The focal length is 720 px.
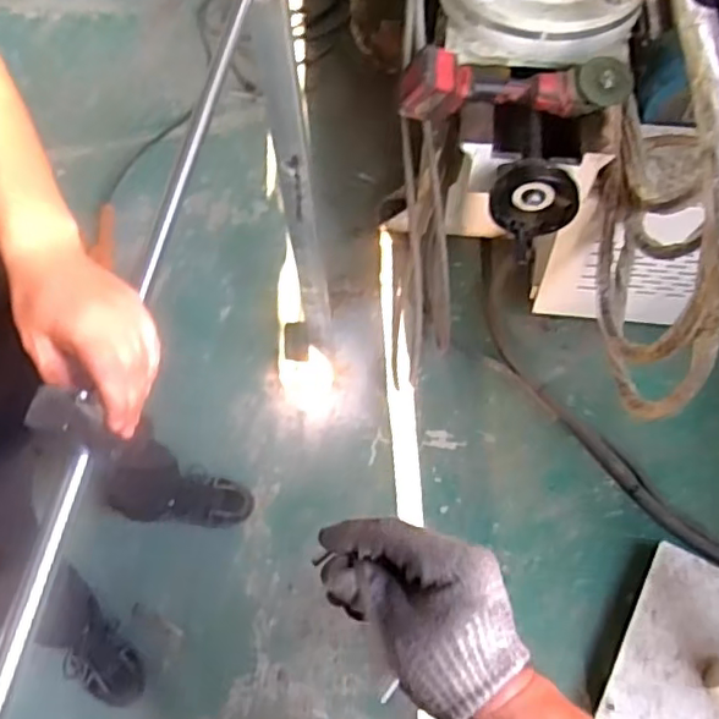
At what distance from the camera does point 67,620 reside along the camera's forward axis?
1.336 meters

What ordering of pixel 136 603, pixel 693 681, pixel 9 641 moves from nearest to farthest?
pixel 9 641, pixel 693 681, pixel 136 603

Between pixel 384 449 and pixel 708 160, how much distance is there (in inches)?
35.86

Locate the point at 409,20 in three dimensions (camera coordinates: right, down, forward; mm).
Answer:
(101, -692, 1472)

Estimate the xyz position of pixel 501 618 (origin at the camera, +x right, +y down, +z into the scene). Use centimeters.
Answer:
(8.7, 15.7, 43.9)

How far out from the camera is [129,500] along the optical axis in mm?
1447

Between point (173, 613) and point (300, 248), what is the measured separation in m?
0.768

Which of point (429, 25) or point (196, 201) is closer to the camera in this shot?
point (429, 25)

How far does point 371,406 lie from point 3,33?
192.2cm

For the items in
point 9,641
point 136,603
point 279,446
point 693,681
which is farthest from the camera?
point 279,446

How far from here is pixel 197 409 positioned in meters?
1.650

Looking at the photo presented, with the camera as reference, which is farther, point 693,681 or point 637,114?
point 637,114

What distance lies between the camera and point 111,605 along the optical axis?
146.1 centimetres

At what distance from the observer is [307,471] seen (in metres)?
1.594

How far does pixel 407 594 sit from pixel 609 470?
1243 mm

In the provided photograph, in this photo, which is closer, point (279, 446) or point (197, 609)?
point (197, 609)

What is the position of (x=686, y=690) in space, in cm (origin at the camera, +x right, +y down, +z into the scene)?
(59.3, 59.9, 130.8)

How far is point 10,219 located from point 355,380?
1197 mm

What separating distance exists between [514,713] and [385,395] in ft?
4.163

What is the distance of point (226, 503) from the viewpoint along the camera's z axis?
1490 mm

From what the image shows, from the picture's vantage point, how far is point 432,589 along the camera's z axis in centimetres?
43.7

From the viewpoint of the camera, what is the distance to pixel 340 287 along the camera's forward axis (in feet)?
6.217

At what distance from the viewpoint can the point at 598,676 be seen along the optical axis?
137.2cm
